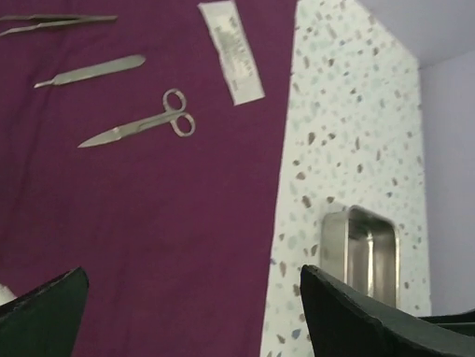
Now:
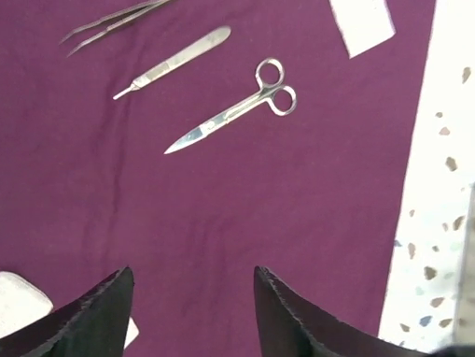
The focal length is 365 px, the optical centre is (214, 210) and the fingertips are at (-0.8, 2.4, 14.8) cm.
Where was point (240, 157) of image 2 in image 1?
[147, 164]
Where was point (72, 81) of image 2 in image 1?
out of view
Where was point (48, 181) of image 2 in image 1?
out of view
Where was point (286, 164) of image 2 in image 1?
[186, 178]
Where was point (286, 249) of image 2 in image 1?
[185, 254]
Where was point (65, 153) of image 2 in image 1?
out of view
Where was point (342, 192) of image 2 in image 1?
[230, 210]
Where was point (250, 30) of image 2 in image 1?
[160, 64]
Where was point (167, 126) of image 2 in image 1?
[83, 124]
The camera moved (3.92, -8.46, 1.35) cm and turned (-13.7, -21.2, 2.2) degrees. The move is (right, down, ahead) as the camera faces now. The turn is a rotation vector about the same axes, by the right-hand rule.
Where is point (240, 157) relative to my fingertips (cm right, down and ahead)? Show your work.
Same point in image 1: (147, 164)
Lens distortion: small
Without the rotation = (147, 164) rotated by (13.7, 21.2, -2.2) degrees = (281, 70)
Shift in y = 70 - 157 = -87 px
Pixels from centre = 70 - 210 = -140 px
Depth = (focal length * move down - pixels from centre * move ahead) / shift = (365 * (-8.46) - (-140) * 1.35) / (-87) = (-3087.9 - (-189)) / (-87) = -2898.9 / (-87) = 33.3 cm
Right of the camera = (x - centre x) * depth / focal length = (240 - 214) * 33.3 / 365 = 2.4 cm
Down from the camera = (y - centre y) * depth / focal length = (157 - 210) * 33.3 / 365 = -4.8 cm
From the fingertips = (right, down, depth) - fingertips = (2.4, -4.8, 33.3) - (-0.8, 2.4, 14.8) = (3.2, -7.2, 18.5) cm
Between the fingers? no
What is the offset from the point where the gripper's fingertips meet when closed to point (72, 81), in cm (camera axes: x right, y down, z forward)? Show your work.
Same point in image 1: out of view, so can't triangulate
Depth by eye: about 28.3 cm
Right of the camera = (x - centre x) * depth / focal length = (72 - 214) * 28.3 / 365 = -11.0 cm
Down from the camera = (y - centre y) * depth / focal length = (81 - 210) * 28.3 / 365 = -10.0 cm
From the fingertips = (right, down, depth) - fingertips = (-11.0, -10.0, 28.3) - (-0.8, 2.4, 14.8) = (-10.2, -12.4, 13.5) cm
Between the fingers? no
